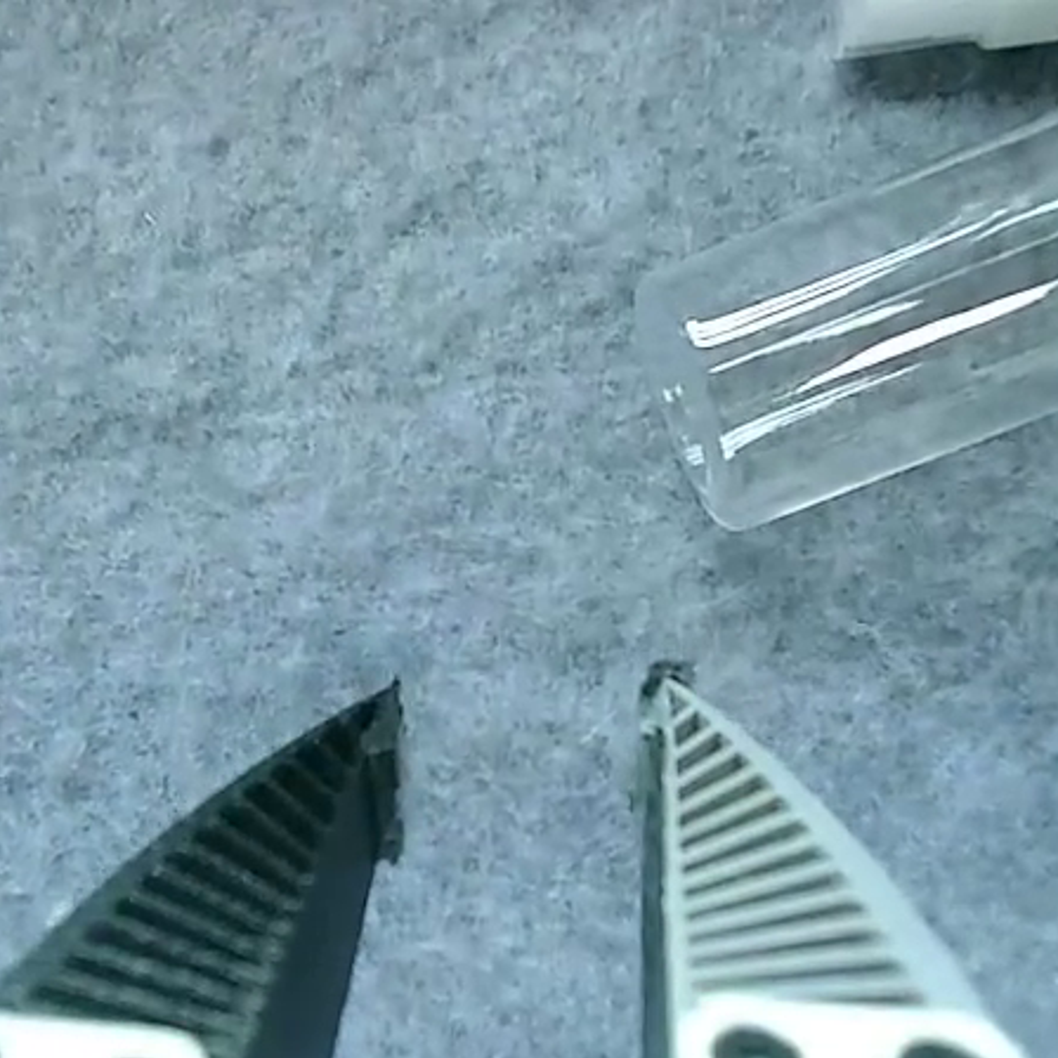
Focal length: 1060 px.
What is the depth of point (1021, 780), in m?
0.171
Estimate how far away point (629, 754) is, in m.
0.181
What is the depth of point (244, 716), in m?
0.193
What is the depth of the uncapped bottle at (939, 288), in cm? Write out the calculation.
Actual size ≈ 4.8 cm
Edge pixels: (899, 177), (992, 435)
Size in the image = √((992 − 899)² + (435 − 177)²) = 274 px
Distance = focal length × actual size / size in the image = 1060 × 4.8 / 274 = 18.6 cm
